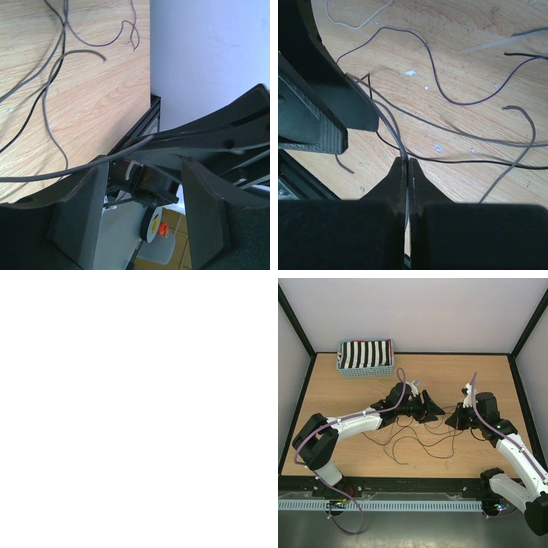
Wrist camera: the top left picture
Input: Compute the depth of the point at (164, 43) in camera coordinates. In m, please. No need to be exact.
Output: 0.60
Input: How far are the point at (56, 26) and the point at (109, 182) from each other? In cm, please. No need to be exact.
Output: 31
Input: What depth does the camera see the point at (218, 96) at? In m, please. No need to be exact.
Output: 0.62
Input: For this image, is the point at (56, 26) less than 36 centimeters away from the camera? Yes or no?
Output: yes
